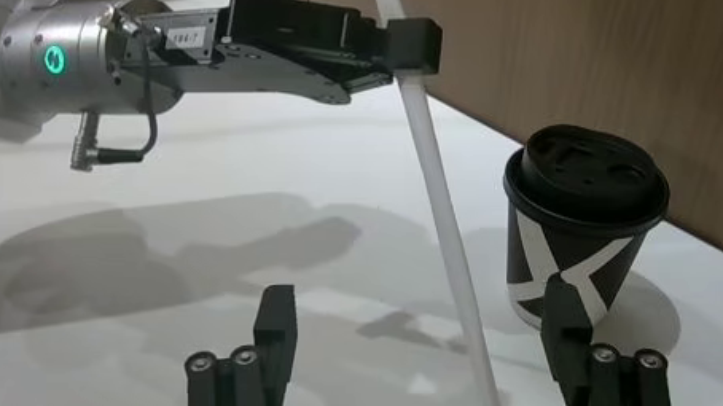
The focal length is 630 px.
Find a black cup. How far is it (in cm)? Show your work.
Pixel: (588, 195)
Opposite edges: (509, 227), (654, 224)
Size in the image = √((654 − 509)² + (227 − 224)²) = 145 px
Actual size ≈ 7.6 cm
Distance = focal length × actual size ÷ size in the image = 630 × 7.6 ÷ 145 = 33.0 cm
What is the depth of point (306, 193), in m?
0.50
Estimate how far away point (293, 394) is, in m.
0.34
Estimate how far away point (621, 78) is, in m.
0.48
